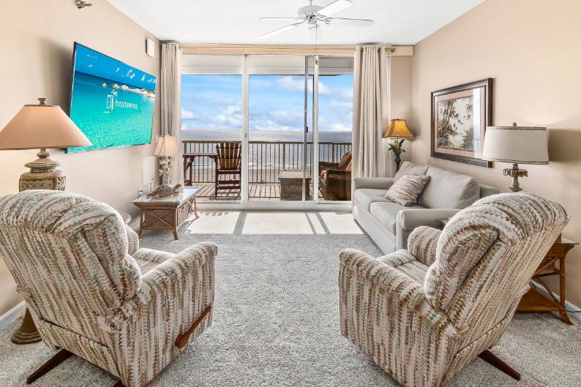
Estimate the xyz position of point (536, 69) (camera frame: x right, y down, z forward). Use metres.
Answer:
(1.92, -0.98, 2.74)

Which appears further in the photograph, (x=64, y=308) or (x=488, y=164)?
(x=488, y=164)

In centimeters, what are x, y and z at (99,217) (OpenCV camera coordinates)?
(-68, 8, 122)

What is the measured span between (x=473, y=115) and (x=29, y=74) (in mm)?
3913

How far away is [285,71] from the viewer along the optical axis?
5.33 metres

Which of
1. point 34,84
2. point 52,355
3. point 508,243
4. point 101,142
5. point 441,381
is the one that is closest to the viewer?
point 508,243

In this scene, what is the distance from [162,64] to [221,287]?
11.8 ft

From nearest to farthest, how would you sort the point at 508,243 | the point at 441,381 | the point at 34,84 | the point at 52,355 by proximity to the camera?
1. the point at 508,243
2. the point at 441,381
3. the point at 52,355
4. the point at 34,84

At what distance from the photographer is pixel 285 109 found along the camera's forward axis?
535 cm

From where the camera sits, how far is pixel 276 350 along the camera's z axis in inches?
77.4

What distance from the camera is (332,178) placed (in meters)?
5.49

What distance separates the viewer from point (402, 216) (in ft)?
9.36

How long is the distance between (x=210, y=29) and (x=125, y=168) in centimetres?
200

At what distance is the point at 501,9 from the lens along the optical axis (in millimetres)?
3087

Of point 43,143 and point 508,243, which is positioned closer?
point 508,243

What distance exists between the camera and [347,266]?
1752mm

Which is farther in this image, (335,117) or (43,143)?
(335,117)

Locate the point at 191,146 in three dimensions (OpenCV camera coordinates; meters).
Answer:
(-2.13, -1.01, 7.29)

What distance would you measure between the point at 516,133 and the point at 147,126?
3791mm

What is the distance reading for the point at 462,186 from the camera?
314 cm

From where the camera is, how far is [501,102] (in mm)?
3216

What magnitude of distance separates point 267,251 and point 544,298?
7.32 feet

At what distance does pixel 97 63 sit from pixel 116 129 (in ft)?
2.34
